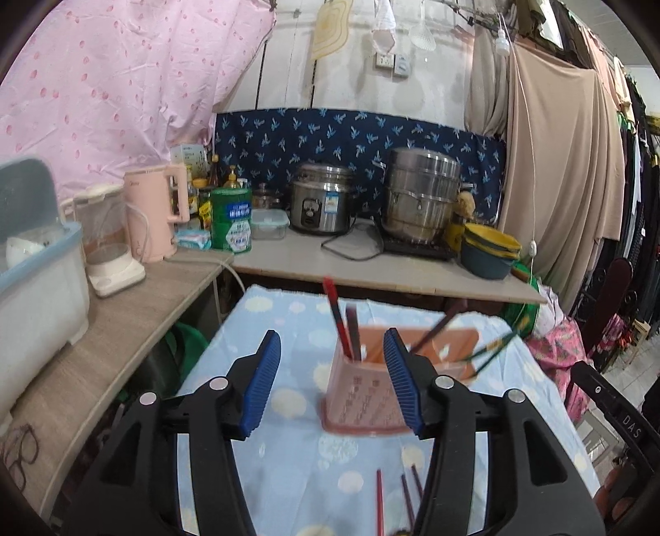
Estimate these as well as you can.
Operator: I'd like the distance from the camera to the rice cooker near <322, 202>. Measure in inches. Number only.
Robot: 34.1
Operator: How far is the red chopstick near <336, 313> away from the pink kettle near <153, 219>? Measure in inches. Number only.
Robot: 22.0
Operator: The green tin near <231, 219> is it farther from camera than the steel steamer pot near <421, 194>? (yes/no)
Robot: no
